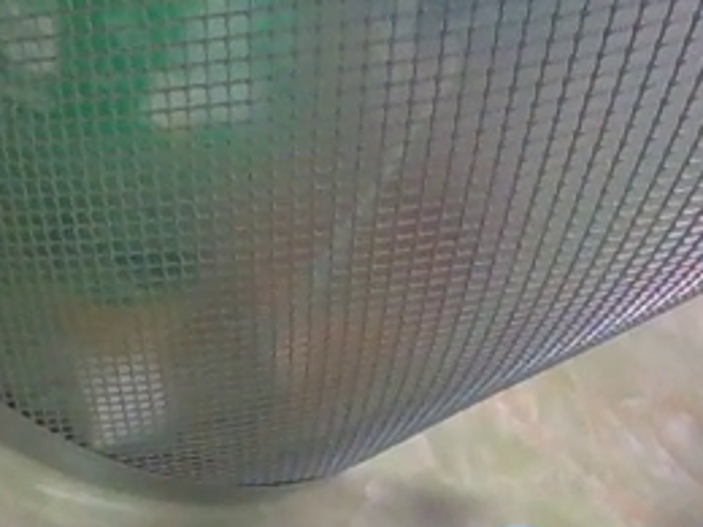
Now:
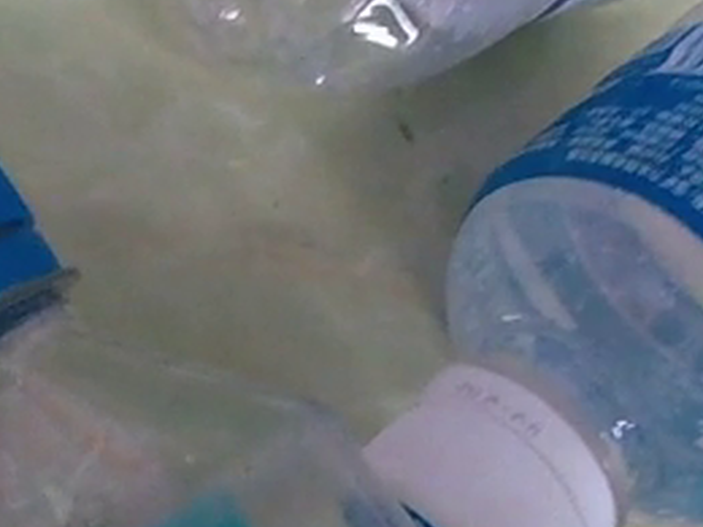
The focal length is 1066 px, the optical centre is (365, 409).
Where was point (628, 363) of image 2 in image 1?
out of view
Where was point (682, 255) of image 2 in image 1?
out of view
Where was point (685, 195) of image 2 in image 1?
out of view
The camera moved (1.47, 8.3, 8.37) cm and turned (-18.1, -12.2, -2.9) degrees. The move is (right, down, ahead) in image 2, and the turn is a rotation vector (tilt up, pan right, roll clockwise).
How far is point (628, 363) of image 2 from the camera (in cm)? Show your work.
In image 1: out of view, so can't triangulate
Depth by eye: about 14.1 cm
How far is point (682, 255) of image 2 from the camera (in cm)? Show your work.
In image 1: out of view, so can't triangulate
Depth by eye: about 12.8 cm
